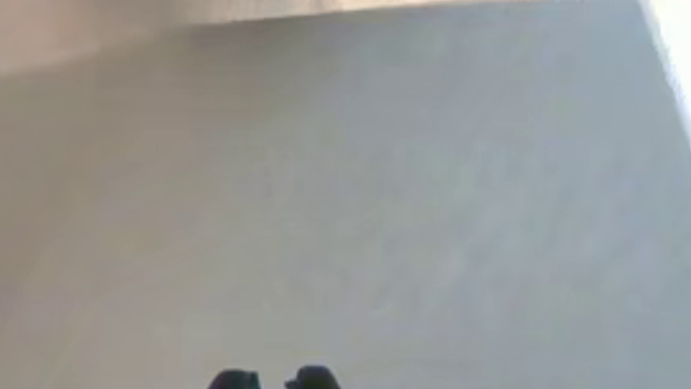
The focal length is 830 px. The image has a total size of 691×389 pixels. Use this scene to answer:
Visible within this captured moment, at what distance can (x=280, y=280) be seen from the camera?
5.66 inches

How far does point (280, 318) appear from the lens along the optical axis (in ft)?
0.45

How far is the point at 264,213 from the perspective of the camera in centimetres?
15.8

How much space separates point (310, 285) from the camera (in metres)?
0.14

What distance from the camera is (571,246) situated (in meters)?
0.14

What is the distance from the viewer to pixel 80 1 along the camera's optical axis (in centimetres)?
39.1

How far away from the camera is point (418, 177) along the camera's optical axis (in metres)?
0.16

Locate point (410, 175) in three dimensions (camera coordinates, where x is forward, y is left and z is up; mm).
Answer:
(158, -12, 4)

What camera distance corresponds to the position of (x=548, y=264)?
0.448ft

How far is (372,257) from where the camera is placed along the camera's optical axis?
0.472 feet

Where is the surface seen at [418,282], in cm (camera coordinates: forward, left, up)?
(13.8, -1.1, -1.4)
